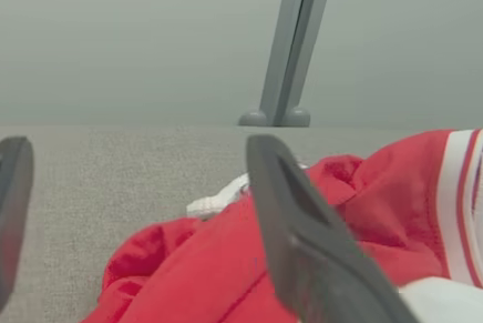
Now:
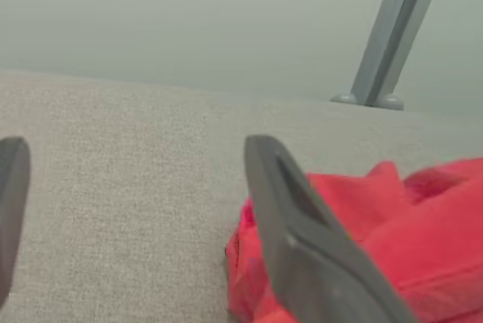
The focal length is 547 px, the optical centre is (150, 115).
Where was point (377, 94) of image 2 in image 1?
[283, 110]
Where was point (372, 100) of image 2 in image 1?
[280, 116]
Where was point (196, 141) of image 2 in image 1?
[84, 185]
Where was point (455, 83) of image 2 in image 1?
[356, 91]
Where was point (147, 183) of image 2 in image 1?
[29, 237]
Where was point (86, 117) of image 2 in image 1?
out of view
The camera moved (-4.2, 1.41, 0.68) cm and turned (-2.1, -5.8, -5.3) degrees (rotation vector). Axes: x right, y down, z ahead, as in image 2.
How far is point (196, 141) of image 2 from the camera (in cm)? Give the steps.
In image 1: (84, 185)
Lens distortion: small
Corrected for the turn = (84, 185) rotated by (2.1, 5.8, 5.3) degrees = (135, 161)
Disparity in x = 135 - 196 = -61 px
Pixels from centre = 135 - 150 = -15 px
Depth = (focal length * move right - pixels from centre * move ahead) / disparity = (547 * (-4.2) - (-15) * 0.68) / (-61) = (-2297.4 - (-10.2)) / (-61) = -2287.2 / (-61) = 37.5 cm
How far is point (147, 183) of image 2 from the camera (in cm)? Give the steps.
In image 1: (29, 237)
Lens distortion: small
Corrected for the turn = (29, 237) rotated by (2.1, 5.8, 5.3) degrees = (77, 205)
Disparity in x = 77 - 147 = -70 px
Pixels from centre = 77 - 150 = -73 px
Depth = (focal length * move right - pixels from centre * move ahead) / disparity = (547 * (-4.2) - (-73) * 0.68) / (-70) = (-2297.4 - (-49.64)) / (-70) = -2247.76 / (-70) = 32.1 cm
